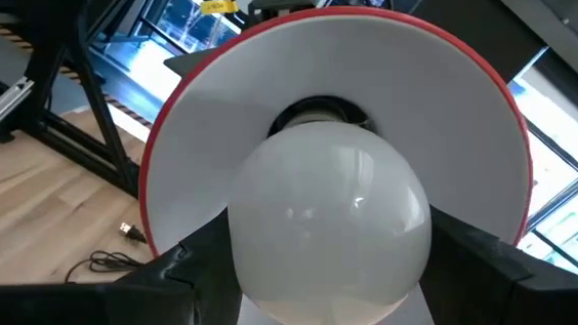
### Measure the surface at <561, 208> to the surface at <75, 153>, straight line. I need it in cm. Answer in JSON.
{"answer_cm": 464.3}

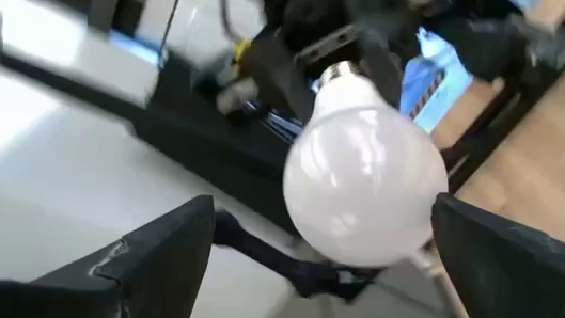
### Measure the surface at <131, 215> to the surface at <0, 185>, straight line. I need it in cm. Answer in JSON.
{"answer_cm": 89.9}

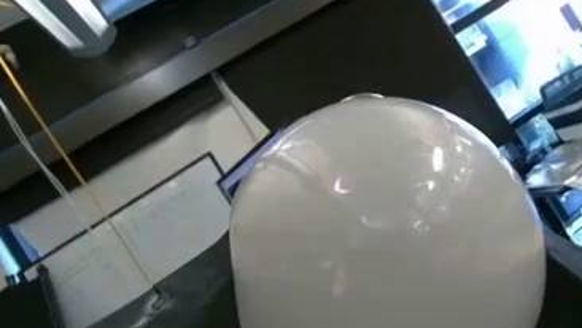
### Measure the surface at <274, 86> to the surface at <139, 288>, straight line. I need it in cm. Answer in JSON.
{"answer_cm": 148.6}

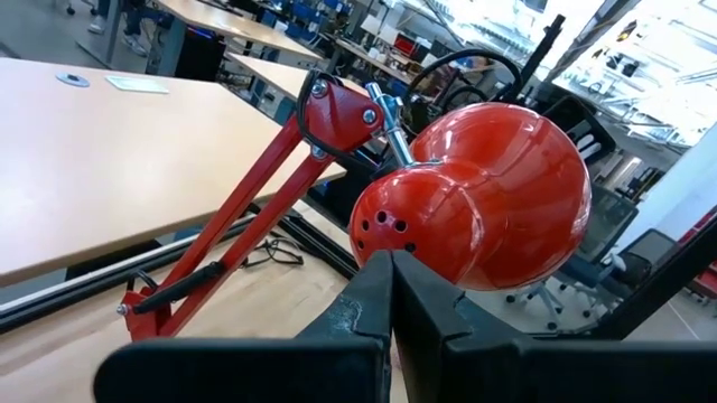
### Measure the surface at <148, 115> to the surface at <184, 123>, straight line. I need it in cm. Answer in JSON.
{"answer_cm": 10.4}

